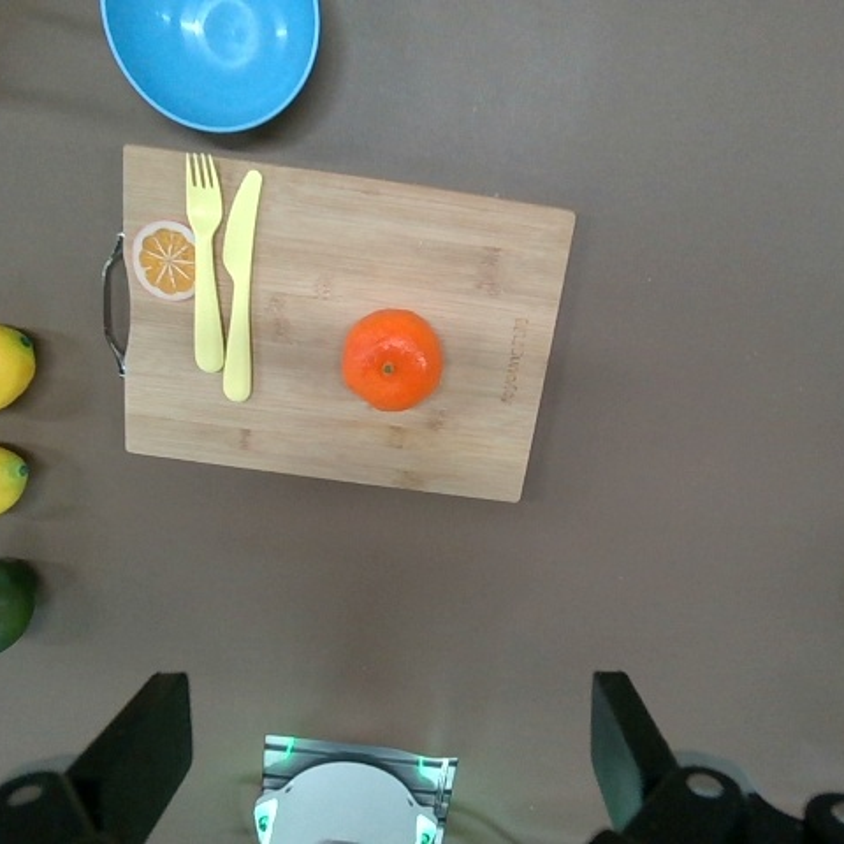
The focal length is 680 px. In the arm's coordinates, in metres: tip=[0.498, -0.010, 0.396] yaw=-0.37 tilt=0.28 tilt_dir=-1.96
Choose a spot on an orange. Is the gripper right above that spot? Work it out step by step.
Orange: at (392, 352)
Spot straight below the gripper: (422, 345)
Error right in the picture ≈ -0.020 m
Error up in the picture ≈ -0.003 m
Picture right, in the arm's axes = (cos(yaw), sin(yaw)) = (cos(-0.37), sin(-0.37)) = (0.932, -0.362)
Picture up, in the arm's axes = (-sin(yaw), cos(yaw)) = (0.362, 0.932)
Move = error right × picture right + error up × picture up = -0.020 × (0.932, -0.362) + (-0.003) × (0.362, 0.932) = (-0.020, 0.004) m
Goal = tip + move = (0.498, -0.010) + (-0.020, 0.004) = (0.478, -0.006) m
Length of the move = √((-0.020)² + 0.004²) = 0.02040 m
Lined up (within 0.02 m)? 0.02040 ≥ 0.02, so no
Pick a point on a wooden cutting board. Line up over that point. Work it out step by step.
Wooden cutting board: at (350, 247)
Spot straight below the gripper: (422, 345)
Error right in the picture ≈ -0.052 m
Error up in the picture ≈ 0.063 m
Picture right, in the arm's axes = (cos(yaw), sin(yaw)) = (cos(-0.37), sin(-0.37)) = (0.932, -0.362)
Picture up, in the arm's axes = (-sin(yaw), cos(yaw)) = (0.362, 0.932)
Move = error right × picture right + error up × picture up = -0.052 × (0.932, -0.362) + 0.063 × (0.362, 0.932) = (-0.026, 0.078) m
Goal = tip + move = (0.498, -0.010) + (-0.026, 0.078) = (0.472, 0.068) m
Length of the move = √((-0.026)² + 0.078²) = 0.082 m
Already lined up (within 0.02 m)? 0.082 ≥ 0.02, so no
